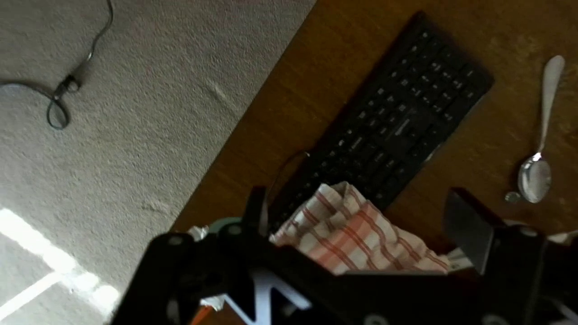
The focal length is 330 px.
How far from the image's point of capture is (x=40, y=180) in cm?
133.3

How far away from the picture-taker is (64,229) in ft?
4.596

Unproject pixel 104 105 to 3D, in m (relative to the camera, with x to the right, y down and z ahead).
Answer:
(-0.694, -0.218, 1.232)

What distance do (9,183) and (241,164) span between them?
136.0 cm

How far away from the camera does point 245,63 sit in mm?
1156

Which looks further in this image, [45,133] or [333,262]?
[45,133]

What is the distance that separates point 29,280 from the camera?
1.491 meters

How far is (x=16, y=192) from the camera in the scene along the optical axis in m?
1.348

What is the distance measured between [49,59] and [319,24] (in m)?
1.186

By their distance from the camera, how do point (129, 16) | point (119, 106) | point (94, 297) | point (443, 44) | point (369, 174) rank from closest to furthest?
point (443, 44), point (369, 174), point (129, 16), point (119, 106), point (94, 297)

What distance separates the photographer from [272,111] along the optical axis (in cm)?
46.4

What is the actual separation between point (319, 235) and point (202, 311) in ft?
0.976

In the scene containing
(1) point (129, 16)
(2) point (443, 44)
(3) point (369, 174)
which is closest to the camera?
(2) point (443, 44)

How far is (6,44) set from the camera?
116.4cm

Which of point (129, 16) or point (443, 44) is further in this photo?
point (129, 16)

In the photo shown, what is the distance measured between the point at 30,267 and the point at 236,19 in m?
1.400

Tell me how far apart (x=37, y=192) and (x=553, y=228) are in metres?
1.658

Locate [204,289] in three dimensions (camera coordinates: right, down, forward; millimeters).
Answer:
(-30, 43, 114)

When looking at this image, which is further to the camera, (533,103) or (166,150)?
(166,150)

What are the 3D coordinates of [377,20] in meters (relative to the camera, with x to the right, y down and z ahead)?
(0.110, -0.183, 0.424)

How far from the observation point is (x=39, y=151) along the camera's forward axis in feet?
4.247

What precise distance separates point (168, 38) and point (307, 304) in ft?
4.056

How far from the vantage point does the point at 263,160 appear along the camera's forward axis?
487 millimetres
